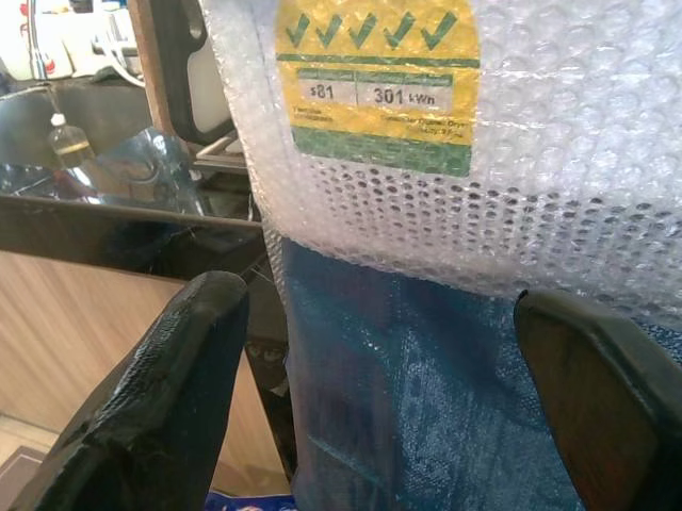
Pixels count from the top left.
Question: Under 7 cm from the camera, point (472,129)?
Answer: No

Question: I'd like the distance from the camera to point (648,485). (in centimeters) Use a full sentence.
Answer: From where the picture was taken, point (648,485) is about 6.0 cm away.

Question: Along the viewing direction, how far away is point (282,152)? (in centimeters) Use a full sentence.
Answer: The photo places point (282,152) at a depth of 20.6 cm.

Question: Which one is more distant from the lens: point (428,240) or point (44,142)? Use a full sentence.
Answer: Between point (44,142) and point (428,240), the one that lies farther from the camera is point (44,142).

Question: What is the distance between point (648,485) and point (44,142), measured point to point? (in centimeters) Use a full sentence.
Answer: Going straight from point (648,485) to point (44,142) covers 126.2 cm.

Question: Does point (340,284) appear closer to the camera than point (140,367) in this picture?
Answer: No

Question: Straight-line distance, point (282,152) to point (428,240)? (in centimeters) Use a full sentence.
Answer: The distance separating point (282,152) and point (428,240) is roughly 8.1 cm.

